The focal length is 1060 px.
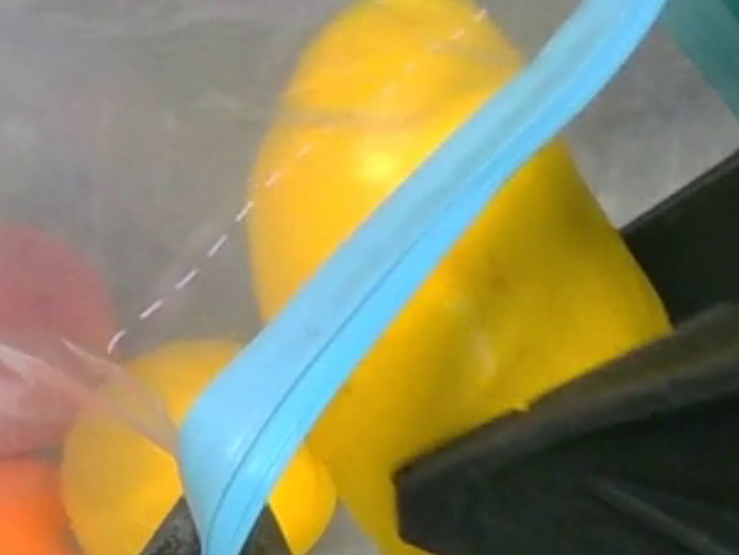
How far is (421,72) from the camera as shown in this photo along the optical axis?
15.7 centimetres

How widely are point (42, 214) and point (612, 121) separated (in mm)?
217

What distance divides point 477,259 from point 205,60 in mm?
258

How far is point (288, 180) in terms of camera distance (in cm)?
15.9

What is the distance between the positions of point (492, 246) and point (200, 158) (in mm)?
243

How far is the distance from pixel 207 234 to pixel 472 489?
0.243 m

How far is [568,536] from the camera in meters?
0.146

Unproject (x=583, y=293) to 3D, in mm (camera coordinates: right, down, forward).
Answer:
(32, 3, 166)

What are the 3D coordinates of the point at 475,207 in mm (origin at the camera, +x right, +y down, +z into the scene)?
(13, -8, 133)

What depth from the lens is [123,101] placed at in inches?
14.94

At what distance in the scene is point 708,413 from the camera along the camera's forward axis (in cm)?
12.6

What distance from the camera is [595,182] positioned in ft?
1.369

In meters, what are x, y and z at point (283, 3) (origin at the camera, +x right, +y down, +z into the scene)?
(-0.033, -0.100, 0.401)

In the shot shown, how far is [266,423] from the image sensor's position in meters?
0.114

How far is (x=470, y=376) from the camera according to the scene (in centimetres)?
15.6

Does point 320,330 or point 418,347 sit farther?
point 418,347

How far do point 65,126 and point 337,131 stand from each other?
0.793 ft

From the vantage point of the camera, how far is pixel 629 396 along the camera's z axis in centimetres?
12.7

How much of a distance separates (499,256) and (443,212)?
0.028 metres
